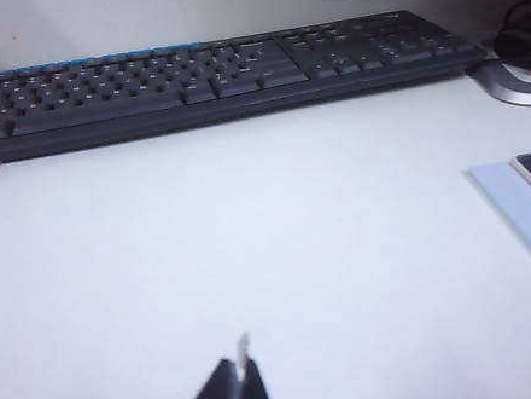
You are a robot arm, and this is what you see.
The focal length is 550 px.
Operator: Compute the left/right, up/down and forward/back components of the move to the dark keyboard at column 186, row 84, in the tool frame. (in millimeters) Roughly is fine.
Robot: Move the gripper 74 mm to the left, 70 mm down and 318 mm forward.
